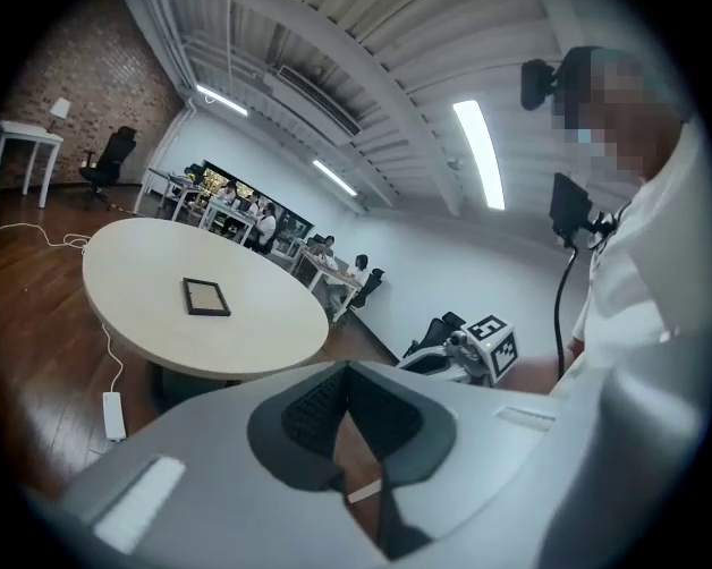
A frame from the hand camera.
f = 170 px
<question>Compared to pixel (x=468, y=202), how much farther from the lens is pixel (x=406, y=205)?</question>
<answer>0.81 meters</answer>
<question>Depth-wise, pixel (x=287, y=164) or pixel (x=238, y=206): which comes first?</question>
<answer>pixel (x=238, y=206)</answer>
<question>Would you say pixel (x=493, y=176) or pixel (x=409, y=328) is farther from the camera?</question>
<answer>pixel (x=409, y=328)</answer>
